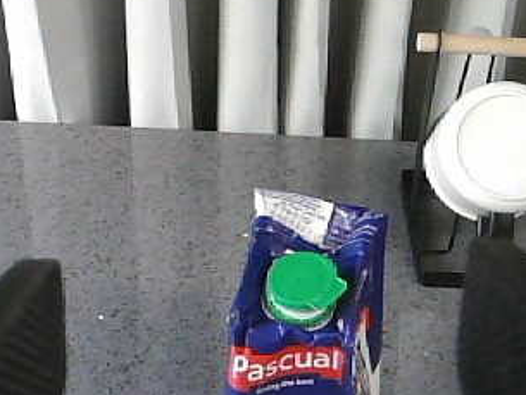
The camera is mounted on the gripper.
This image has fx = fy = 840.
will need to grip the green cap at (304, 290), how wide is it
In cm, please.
3.1 centimeters
